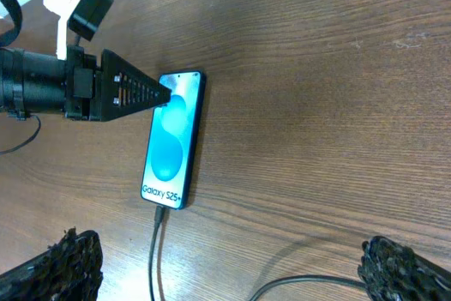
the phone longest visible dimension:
6.2 inches
